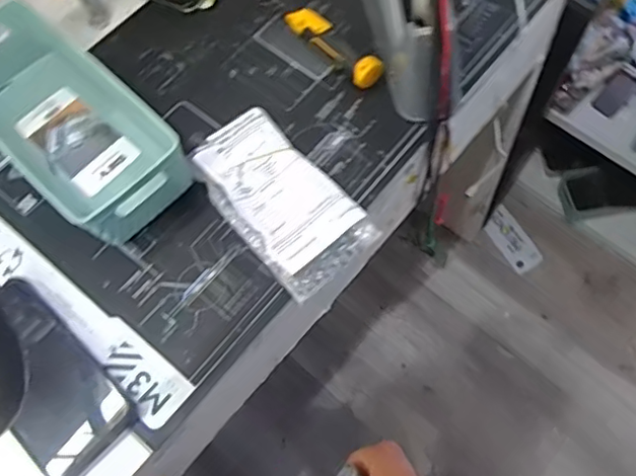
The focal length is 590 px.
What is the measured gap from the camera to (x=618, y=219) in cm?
125.7

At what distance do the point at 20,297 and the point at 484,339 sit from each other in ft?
2.693

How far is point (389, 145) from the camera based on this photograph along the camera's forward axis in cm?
54.4

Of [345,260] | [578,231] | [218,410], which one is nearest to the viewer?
[345,260]

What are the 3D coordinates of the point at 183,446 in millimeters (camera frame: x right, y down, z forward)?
(-110, 173, 510)

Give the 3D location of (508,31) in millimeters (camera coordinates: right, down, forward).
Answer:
(193, -209, 570)

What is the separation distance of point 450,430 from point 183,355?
2.671 feet

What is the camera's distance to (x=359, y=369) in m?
1.227

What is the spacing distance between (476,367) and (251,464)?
48.9 centimetres

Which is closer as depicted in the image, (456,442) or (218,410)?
(218,410)

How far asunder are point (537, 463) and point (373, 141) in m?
0.874

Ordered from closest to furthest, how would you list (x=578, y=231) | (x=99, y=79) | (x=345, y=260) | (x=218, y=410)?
1. (x=345, y=260)
2. (x=218, y=410)
3. (x=99, y=79)
4. (x=578, y=231)

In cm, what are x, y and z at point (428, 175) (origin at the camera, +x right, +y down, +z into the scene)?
(11.6, -6.5, 60.6)

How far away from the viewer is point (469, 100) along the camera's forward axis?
0.572 meters

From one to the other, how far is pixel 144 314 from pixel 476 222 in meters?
0.813

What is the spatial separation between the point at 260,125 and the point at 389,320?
776 mm

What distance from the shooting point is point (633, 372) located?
3.857 ft

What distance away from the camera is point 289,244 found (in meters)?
0.492

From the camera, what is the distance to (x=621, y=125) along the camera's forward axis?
1.039 metres

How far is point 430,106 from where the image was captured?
517 mm

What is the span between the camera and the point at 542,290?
48.63 inches

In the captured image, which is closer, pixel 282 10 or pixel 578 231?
pixel 282 10
